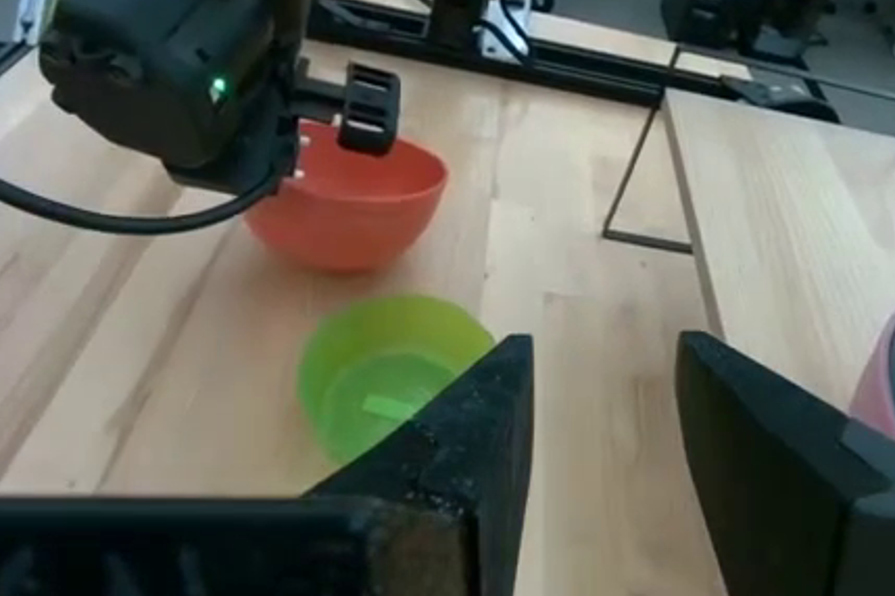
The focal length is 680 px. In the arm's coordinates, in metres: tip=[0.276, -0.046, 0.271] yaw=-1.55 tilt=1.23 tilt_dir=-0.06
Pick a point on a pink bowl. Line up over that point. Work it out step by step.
Pink bowl: pixel (875, 392)
Spot straight below the gripper: below the picture
Gap right in the picture ≈ 0.121 m
Gap up in the picture ≈ 0.067 m
Picture right, in the arm's axes = (cos(yaw), sin(yaw)) = (cos(-1.55), sin(-1.55)) = (0.021, -1.000)
Picture up, in the arm's axes = (-sin(yaw), cos(yaw)) = (1.000, 0.021)
Move = gap right × picture right + gap up × picture up = 0.121 × (0.021, -1.000) + 0.067 × (1.000, 0.021) = (0.070, -0.120) m
Goal = tip + move = (0.276, -0.046) + (0.070, -0.120) = (0.346, -0.166) m
Distance to move = √(0.070² + (-0.120)²) = 0.139 m
Lined up before moving (within 0.02 m)? 0.139 ≥ 0.02, so no
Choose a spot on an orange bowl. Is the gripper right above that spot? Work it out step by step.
Orange bowl: pixel (341, 219)
Spot straight below the gripper: below the picture
Gap right in the picture ≈ -0.089 m
Gap up in the picture ≈ 0.258 m
Picture right, in the arm's axes = (cos(yaw), sin(yaw)) = (cos(-1.55), sin(-1.55)) = (0.021, -1.000)
Picture up, in the arm's axes = (-sin(yaw), cos(yaw)) = (1.000, 0.021)
Move = gap right × picture right + gap up × picture up = -0.089 × (0.021, -1.000) + 0.258 × (1.000, 0.021) = (0.256, 0.094) m
Goal = tip + move = (0.276, -0.046) + (0.256, 0.094) = (0.532, 0.048) m
Distance to move = √(0.256² + 0.094²) = 0.273 m
Lined up (within 0.02 m)? 0.273 ≥ 0.02, so no
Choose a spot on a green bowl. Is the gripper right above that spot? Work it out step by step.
Green bowl: pixel (397, 344)
Spot straight below the gripper: below the picture
Gap right in the picture ≈ -0.043 m
Gap up in the picture ≈ 0.221 m
Picture right, in the arm's axes = (cos(yaw), sin(yaw)) = (cos(-1.55), sin(-1.55)) = (0.021, -1.000)
Picture up, in the arm's axes = (-sin(yaw), cos(yaw)) = (1.000, 0.021)
Move = gap right × picture right + gap up × picture up = -0.043 × (0.021, -1.000) + 0.221 × (1.000, 0.021) = (0.220, 0.048) m
Goal = tip + move = (0.276, -0.046) + (0.220, 0.048) = (0.496, 0.002) m
Distance to move = √(0.220² + 0.048²) = 0.225 m
Lined up (within 0.02 m)? 0.225 ≥ 0.02, so no
